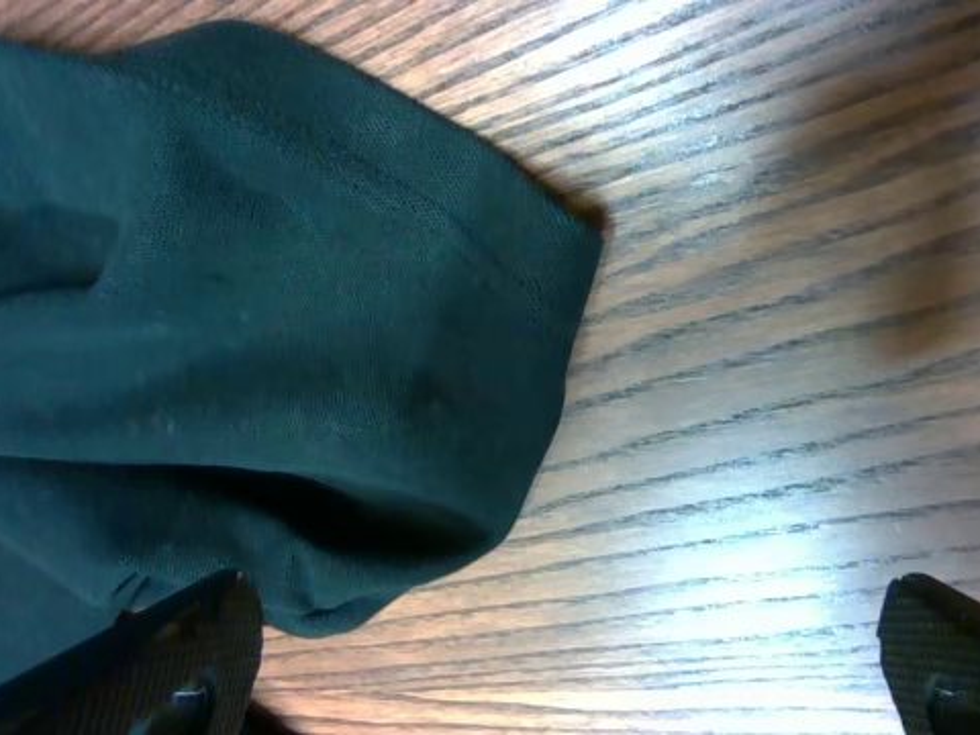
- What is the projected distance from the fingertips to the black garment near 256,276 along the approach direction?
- roughly 6.3 cm
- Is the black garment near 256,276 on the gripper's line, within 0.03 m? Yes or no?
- no
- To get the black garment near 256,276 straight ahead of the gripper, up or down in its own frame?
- up
